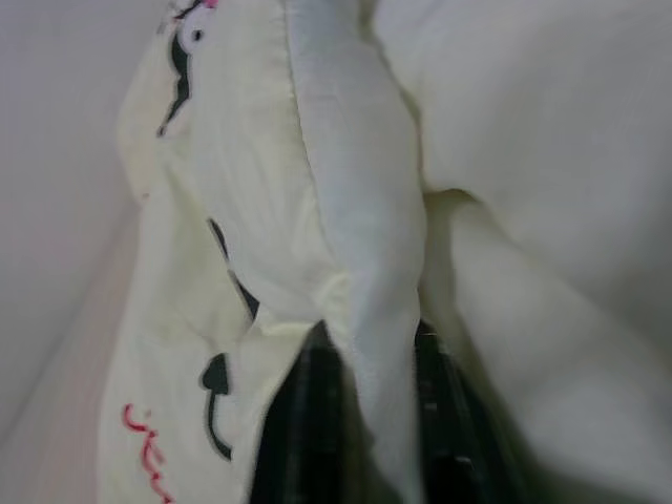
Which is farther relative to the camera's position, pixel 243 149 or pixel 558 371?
pixel 243 149

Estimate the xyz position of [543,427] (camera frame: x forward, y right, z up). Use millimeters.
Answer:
(77, 37, -33)

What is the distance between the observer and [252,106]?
4.69 inches

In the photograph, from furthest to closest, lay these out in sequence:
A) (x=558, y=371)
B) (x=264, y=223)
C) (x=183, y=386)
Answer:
(x=183, y=386) > (x=264, y=223) > (x=558, y=371)

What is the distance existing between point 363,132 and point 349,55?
0.028m

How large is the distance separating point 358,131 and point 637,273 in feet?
0.216

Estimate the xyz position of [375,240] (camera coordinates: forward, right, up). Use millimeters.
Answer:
(90, 8, 2)

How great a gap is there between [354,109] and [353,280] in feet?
0.148

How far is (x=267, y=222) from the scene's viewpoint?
0.112 m

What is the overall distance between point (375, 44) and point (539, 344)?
95mm

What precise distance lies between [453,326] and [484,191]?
3.2 cm

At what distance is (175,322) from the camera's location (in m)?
0.189

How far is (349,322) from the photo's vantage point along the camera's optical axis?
0.279ft

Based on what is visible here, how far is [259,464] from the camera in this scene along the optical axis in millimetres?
66

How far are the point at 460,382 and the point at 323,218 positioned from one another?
0.044m

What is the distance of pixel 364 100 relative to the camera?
0.358 feet

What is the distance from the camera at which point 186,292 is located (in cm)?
19.3

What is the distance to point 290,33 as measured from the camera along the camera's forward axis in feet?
0.378

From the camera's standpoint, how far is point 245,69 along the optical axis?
12.5 centimetres

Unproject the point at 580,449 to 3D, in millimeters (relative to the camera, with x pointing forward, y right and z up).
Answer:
(72, 41, -34)

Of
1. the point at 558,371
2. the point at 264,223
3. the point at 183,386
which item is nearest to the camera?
the point at 558,371

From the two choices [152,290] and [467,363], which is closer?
[467,363]

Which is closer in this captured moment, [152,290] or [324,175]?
[324,175]
